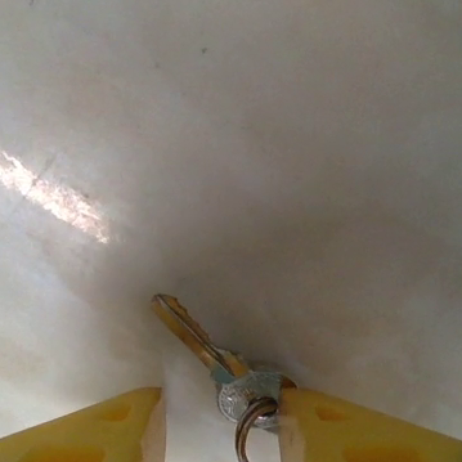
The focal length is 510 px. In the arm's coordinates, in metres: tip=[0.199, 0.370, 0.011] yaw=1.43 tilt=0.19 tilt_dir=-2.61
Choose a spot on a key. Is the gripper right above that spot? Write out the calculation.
Key: at (218, 360)
Going straight down, the gripper lands at: (225, 412)
Offset right in the image ≈ -0.002 m
Offset up in the image ≈ 0.011 m
Image right, in the arm's axes = (cos(yaw), sin(yaw)) = (cos(1.43), sin(1.43)) = (0.140, 0.990)
Image up, in the arm's axes = (-sin(yaw), cos(yaw)) = (-0.990, 0.140)
Move = offset right × image right + offset up × image up = -0.002 × (0.140, 0.990) + 0.011 × (-0.990, 0.140) = (-0.011, 0.000) m
Target = tip + move = (0.199, 0.370) + (-0.011, 0.000) = (0.188, 0.370) m
Length of the move = √((-0.011)² + 0.000²) = 0.011 m
Lined up (within 0.02 m)? 0.011 < 0.02, so yes
